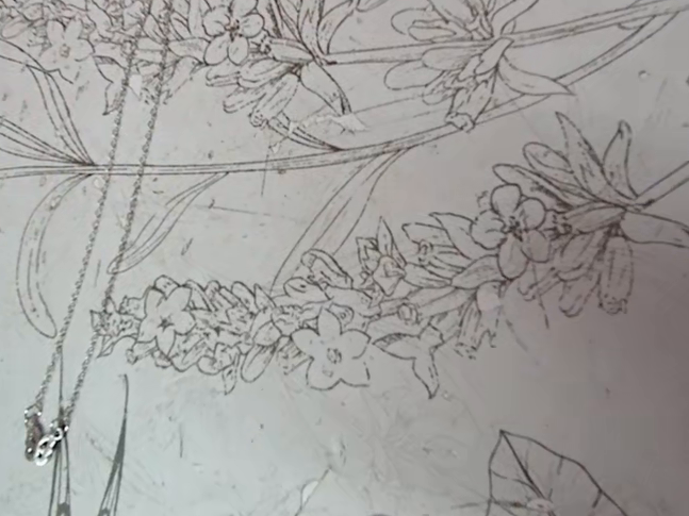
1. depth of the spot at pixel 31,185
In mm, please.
Looking through the camera, the spot at pixel 31,185 is about 230 millimeters away.
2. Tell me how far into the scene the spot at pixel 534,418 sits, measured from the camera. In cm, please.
The spot at pixel 534,418 has a depth from the camera of 18.7 centimeters.
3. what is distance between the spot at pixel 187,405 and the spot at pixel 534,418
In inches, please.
Between the spot at pixel 187,405 and the spot at pixel 534,418, the distance is 3.7 inches.
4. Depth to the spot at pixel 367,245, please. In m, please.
From where the picture was taken, the spot at pixel 367,245 is about 0.201 meters away.
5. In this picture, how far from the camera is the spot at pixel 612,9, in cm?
The depth of the spot at pixel 612,9 is 19.0 centimeters.
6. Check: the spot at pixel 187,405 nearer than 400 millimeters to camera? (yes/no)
yes
